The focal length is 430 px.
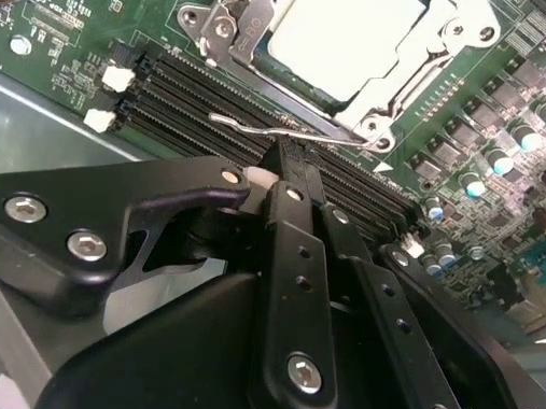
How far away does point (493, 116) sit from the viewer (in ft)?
0.553

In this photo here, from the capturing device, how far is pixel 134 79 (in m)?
0.158

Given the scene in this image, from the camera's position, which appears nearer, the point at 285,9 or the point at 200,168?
the point at 200,168

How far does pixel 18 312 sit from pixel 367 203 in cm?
16.2

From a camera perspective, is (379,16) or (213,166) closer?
(213,166)

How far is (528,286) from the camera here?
0.221 metres

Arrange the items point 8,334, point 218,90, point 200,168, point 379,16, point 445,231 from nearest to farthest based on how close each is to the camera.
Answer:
point 8,334, point 200,168, point 379,16, point 218,90, point 445,231

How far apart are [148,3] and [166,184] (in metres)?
0.094

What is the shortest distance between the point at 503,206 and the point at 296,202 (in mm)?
134

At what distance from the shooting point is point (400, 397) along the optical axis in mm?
70

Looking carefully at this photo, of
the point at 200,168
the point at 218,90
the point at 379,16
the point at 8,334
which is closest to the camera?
the point at 8,334

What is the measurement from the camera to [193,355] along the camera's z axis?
6.5 centimetres

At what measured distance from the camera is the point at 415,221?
7.82 inches

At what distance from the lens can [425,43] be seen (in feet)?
0.499

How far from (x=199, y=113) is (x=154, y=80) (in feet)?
0.073

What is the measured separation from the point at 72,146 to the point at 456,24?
0.153 m

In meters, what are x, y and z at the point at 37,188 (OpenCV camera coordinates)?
(-0.042, -0.003, 0.074)

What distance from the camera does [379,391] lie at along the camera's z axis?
7.5 centimetres

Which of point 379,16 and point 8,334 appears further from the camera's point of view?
point 379,16

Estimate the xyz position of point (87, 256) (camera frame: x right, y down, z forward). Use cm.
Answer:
(-2.9, 0.8, 6.7)

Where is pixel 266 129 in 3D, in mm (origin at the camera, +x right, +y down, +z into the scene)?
(-3, -32, 181)

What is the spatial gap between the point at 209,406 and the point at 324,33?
0.129m

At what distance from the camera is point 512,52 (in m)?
0.159
